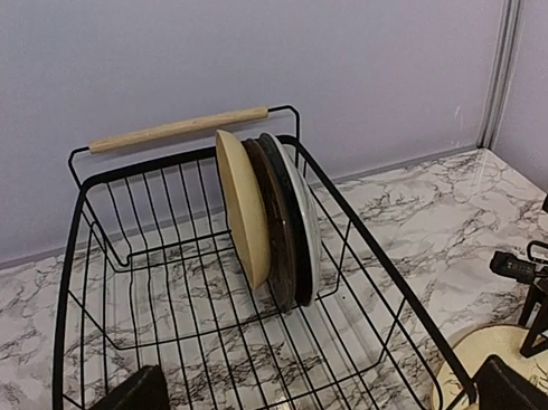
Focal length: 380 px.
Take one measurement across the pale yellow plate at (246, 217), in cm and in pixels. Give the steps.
Actual size ≈ 17.4 cm
Edge pixels: (231, 133), (259, 286)
Size in pixels = √((259 − 231)² + (286 − 133)²) = 156 px
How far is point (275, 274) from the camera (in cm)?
41.5
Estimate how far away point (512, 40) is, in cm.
69.7
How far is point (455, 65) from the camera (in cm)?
70.8
